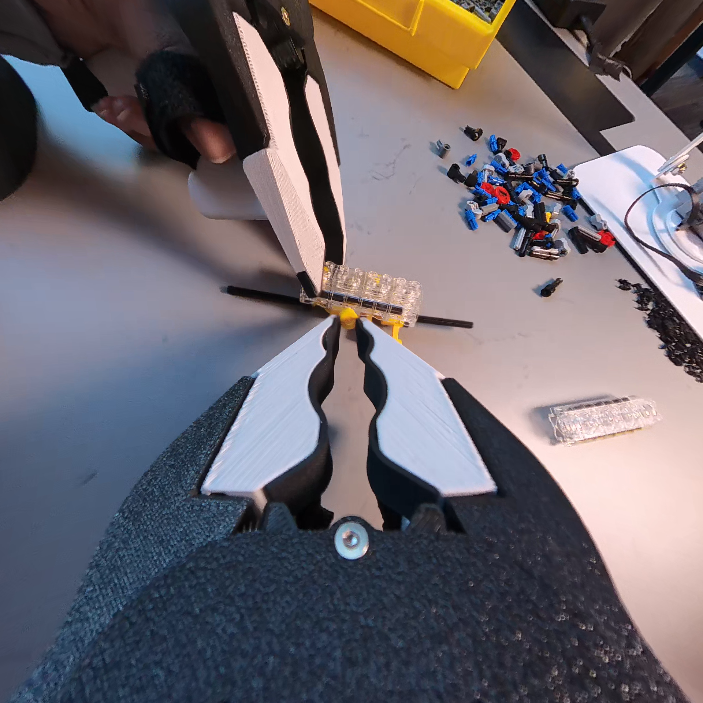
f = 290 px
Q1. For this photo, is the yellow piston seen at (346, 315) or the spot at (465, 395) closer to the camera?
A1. The spot at (465, 395)

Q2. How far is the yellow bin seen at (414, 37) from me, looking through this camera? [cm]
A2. 26.1cm

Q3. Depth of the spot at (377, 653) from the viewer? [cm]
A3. 4.0cm

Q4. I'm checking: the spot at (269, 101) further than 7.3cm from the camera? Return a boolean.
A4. True

